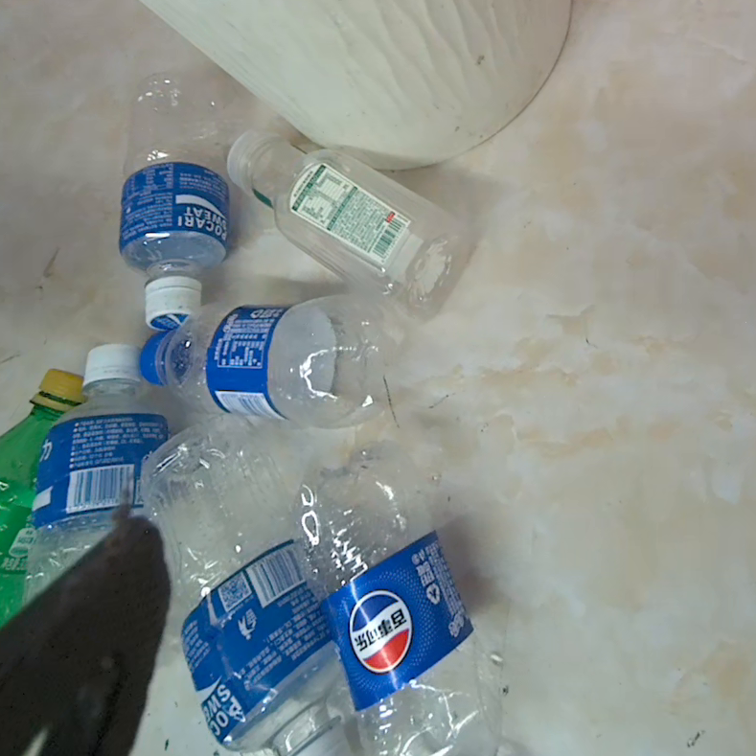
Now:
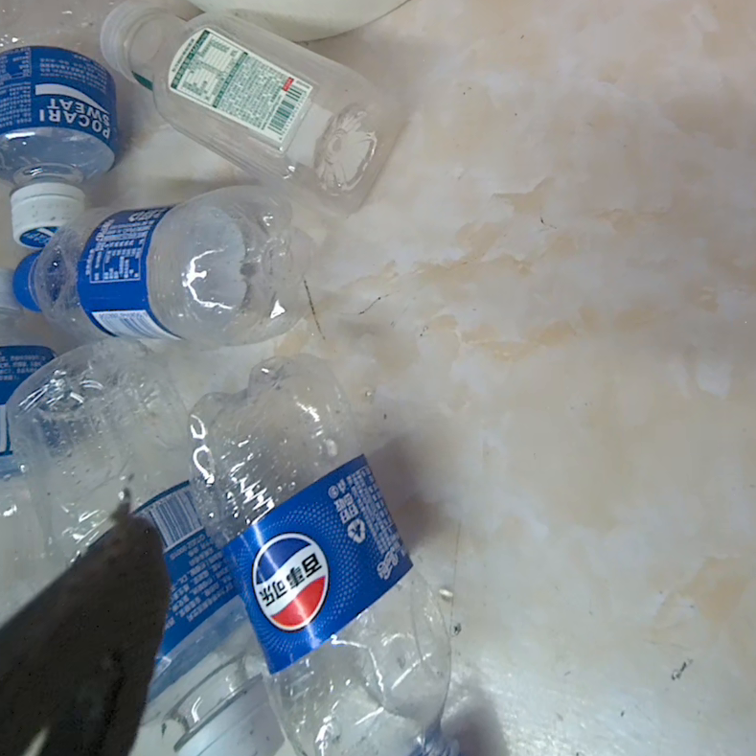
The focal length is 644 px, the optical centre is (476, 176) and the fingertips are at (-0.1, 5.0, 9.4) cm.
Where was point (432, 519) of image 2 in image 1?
[487, 592]
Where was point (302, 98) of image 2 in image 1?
[401, 229]
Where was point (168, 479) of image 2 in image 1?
[274, 538]
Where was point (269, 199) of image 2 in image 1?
[368, 308]
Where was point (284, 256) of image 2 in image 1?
[374, 355]
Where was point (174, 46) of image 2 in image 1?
[292, 173]
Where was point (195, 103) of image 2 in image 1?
[312, 224]
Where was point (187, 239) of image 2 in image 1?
[304, 337]
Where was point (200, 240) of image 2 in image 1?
[316, 339]
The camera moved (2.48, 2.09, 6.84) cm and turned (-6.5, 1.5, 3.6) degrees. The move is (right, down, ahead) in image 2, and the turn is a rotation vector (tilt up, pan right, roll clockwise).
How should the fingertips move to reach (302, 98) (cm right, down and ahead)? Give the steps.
In image 1: (401, 229)
Lens distortion: small
With the camera's turn undone = (401, 229) rotated by (6.5, -1.5, -3.6) degrees = (385, 161)
Parallax in x = 385 − 302 = 83 px
Pixels from centre = 385 − 476 = -91 px
Depth = (focal length × move right − pixels from centre × move ahead) ÷ parallax = (644 × 2.48 − (-91) × 6.84) ÷ 83 = (1597.12 − (-622.44)) ÷ 83 = 2219.56 ÷ 83 = 26.7 cm
Right of the camera ≈ -7.2 cm
Down from the camera ≈ -3.0 cm
Offset = (right, down, depth) − fingertips = (-7.2, -3.0, 26.7) − (-0.1, 5.0, 9.4) = (-7.1, -8.0, 17.3) cm
Would closing now pinch that exact spot? no
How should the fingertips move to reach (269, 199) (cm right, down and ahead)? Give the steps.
In image 1: (368, 308)
Lens distortion: small
With the camera's turn undone = (368, 308) rotated by (6.5, -1.5, -3.6) degrees = (359, 241)
Parallax in x = 359 − 269 = 90 px
Pixels from centre = 359 − 476 = -117 px
Depth = (focal length × move right − pixels from centre × move ahead) ÷ parallax = (644 × 2.48 − (-117) × 6.84) ÷ 90 = (1597.12 − (-800.28)) ÷ 90 = 2397.4 ÷ 90 = 26.6 cm
Right of the camera = (x − centre x) × depth ÷ focal length = (269 − 476) × 26.6 ÷ 644 = -8.6 cm
Down from the camera = (y − centre y) × depth ÷ focal length = (199 − 176) × 26.6 ÷ 644 = 1.0 cm
Offset = (right, down, depth) − fingertips = (-8.6, 1.0, 26.6) − (-0.1, 5.0, 9.4) = (-8.5, -4.0, 17.2) cm
Would closing now pinch that exact spot? no
